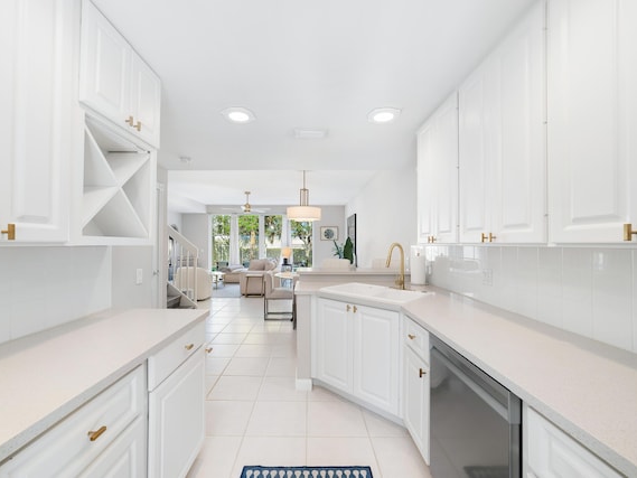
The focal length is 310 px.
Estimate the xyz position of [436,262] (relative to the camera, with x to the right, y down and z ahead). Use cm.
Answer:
(111, 22, 294)

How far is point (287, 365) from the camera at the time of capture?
327cm

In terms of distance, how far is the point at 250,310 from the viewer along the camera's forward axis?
233 inches

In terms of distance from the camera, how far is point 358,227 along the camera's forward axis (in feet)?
25.2

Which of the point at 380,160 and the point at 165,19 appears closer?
the point at 165,19

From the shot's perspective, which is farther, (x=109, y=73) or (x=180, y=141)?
(x=180, y=141)

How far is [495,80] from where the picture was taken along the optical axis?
1.58 meters

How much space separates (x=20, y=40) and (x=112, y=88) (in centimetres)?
44

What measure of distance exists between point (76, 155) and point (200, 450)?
5.82 feet

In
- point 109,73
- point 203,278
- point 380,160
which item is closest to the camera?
point 109,73

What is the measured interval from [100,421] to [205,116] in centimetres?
215

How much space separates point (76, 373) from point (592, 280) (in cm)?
198

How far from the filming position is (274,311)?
5.82 metres

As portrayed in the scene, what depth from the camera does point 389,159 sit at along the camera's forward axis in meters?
3.67

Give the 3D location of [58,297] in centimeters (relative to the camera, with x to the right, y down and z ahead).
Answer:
(-130, 29, 151)

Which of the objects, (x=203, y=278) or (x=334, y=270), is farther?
(x=203, y=278)

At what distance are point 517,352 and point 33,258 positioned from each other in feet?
6.86

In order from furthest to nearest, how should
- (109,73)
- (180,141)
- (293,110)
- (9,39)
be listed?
1. (180,141)
2. (293,110)
3. (109,73)
4. (9,39)

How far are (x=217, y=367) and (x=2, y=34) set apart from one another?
2.99 meters

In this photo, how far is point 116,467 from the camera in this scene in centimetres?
105

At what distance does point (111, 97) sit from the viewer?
4.65ft

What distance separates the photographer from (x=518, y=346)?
126 cm

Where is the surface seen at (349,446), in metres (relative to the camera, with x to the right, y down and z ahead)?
(0.20, 1.33, 1.98)
